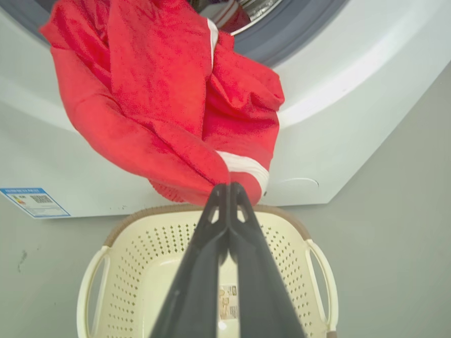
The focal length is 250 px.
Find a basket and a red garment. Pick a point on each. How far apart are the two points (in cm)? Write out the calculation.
Basket: at (133, 237), depth ≈ 39.4 cm
Red garment: at (164, 101), depth ≈ 20.8 cm
Difference across the image ≈ 19.0 cm
Depth difference = 39.4 - 20.8 = 18.6 cm
Straight-line distance = √(difference across the image² + depth difference²) = √(19.0² + 18.6²) = 26.6 cm
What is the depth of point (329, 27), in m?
0.25
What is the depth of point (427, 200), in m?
0.63
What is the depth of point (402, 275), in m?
0.51
